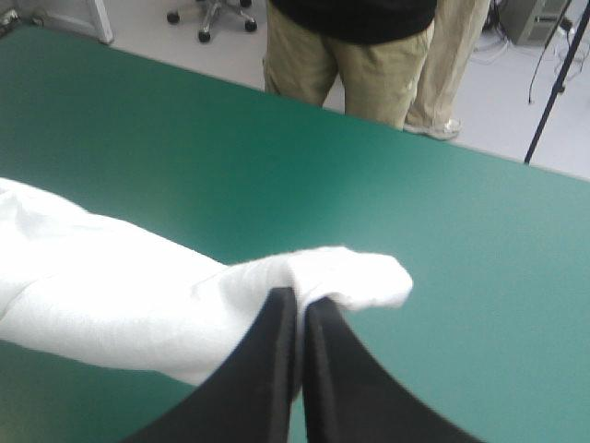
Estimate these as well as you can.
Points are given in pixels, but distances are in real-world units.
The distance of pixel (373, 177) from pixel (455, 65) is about 112.9 cm.
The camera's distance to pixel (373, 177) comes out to 70.9 cm.
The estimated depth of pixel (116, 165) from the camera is 70.0 cm.
